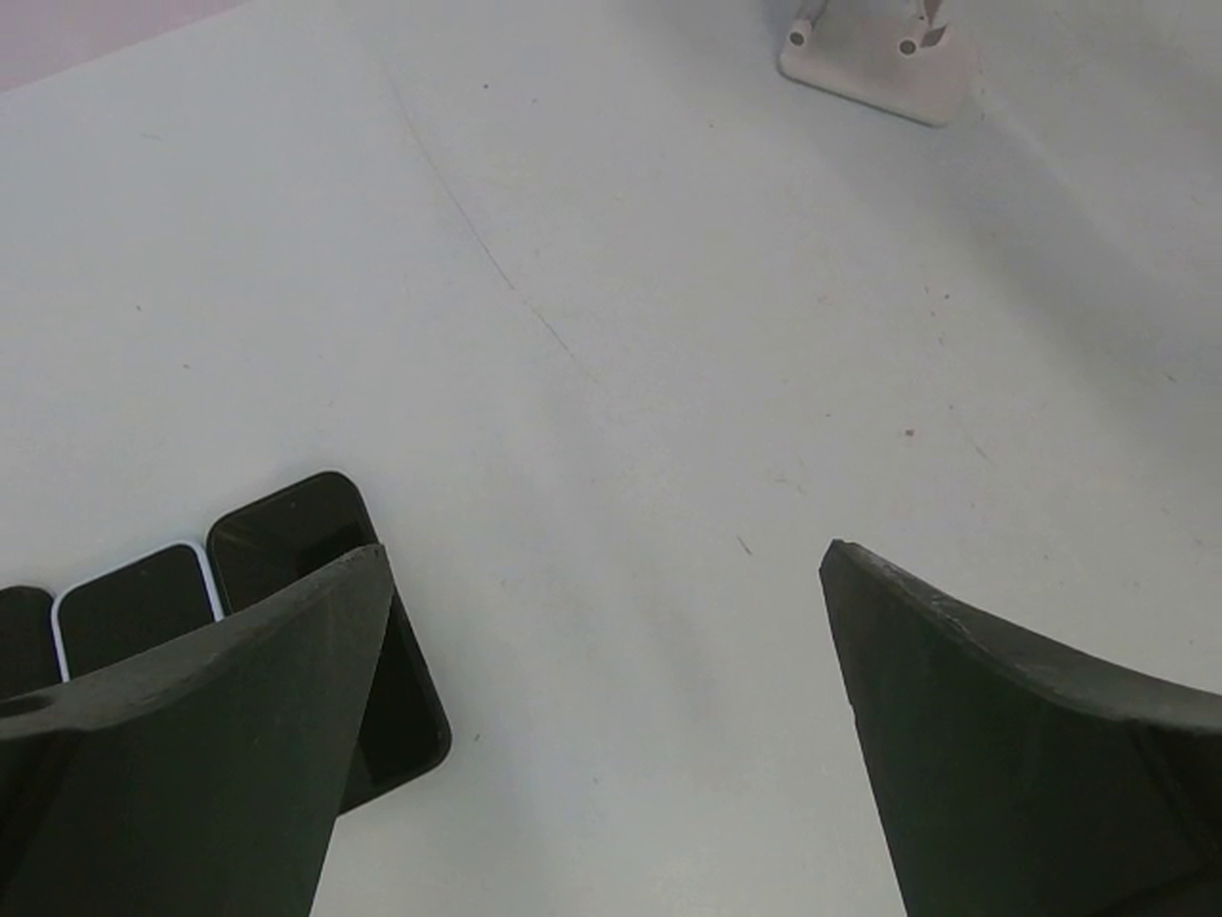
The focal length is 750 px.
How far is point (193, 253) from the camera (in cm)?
42.6
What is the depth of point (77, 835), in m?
0.064
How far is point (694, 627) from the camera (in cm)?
34.9
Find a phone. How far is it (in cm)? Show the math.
Position in the image: (159, 597)
Endpoints: (55, 641), (211, 575)
Size in pixels = √((211 − 55)² + (641 − 575)²) = 169 px
Real size ≈ 7.6 cm
Depth = focal length × real size / size in pixels = 750 × 7.6 / 169 = 33.7 cm
